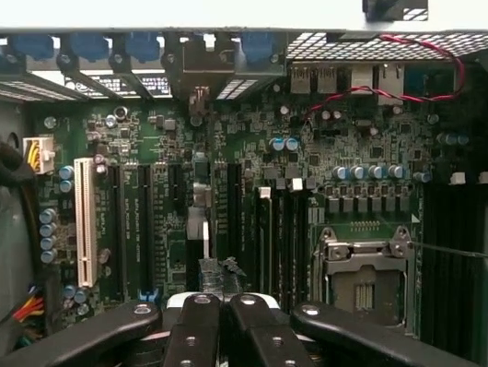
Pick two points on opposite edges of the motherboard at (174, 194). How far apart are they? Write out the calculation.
Actual span ≈ 27.3 cm
Opposite edges: (40, 190), (423, 202)
Span in the image = √((423 − 40)² + (202 − 190)²) = 383 px
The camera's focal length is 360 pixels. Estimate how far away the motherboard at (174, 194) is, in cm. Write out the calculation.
Distance from the camera = focal length × actual span / span in the image = 360 × 27.3 / 383 = 25.7 cm
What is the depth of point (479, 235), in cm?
26.5
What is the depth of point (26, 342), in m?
0.215
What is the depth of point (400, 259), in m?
0.259
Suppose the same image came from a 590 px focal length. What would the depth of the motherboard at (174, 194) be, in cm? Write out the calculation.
Distance from the camera = focal length × actual span / span in the image = 590 × 27.3 / 383 = 42.1 cm
